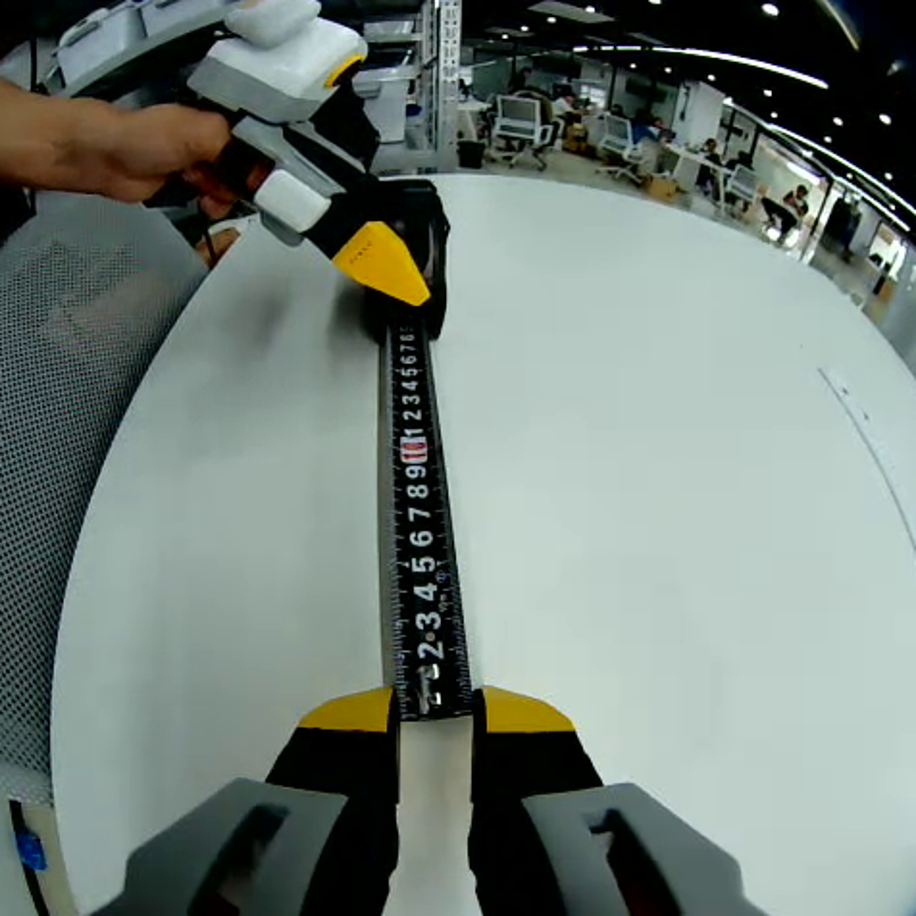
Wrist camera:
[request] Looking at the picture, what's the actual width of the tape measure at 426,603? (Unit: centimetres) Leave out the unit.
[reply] 2.3
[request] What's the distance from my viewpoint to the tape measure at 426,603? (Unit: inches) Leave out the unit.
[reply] 4.9
